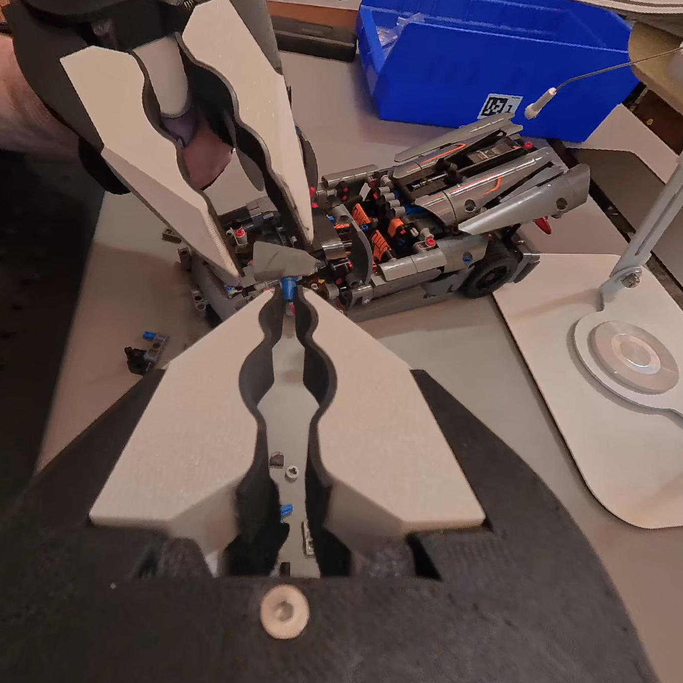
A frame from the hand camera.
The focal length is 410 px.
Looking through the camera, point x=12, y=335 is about 22.2 centimeters away.
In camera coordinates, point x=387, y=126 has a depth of 48.6 centimeters.
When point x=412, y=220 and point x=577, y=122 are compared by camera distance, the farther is point x=577, y=122.
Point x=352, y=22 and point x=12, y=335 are 64.0 centimeters apart.
